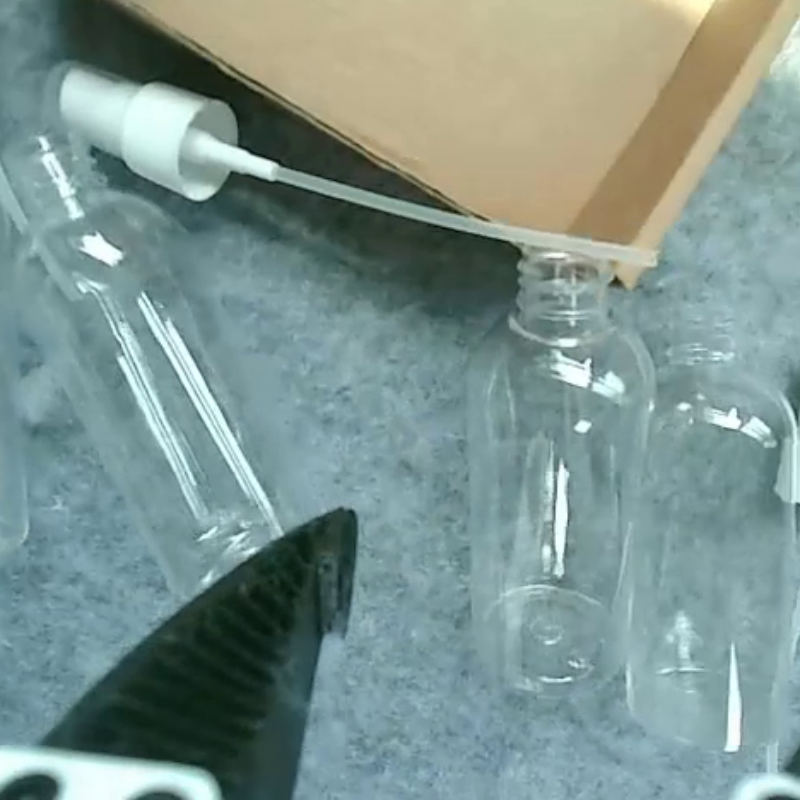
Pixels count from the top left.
The bottle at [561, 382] is the goal: which vertical direction on screen gets the cardboard box at [568, 106] there?
down
If the gripper fingers can only open to 2.1 centimeters, is the bottle too wide to fit between them?
Yes.
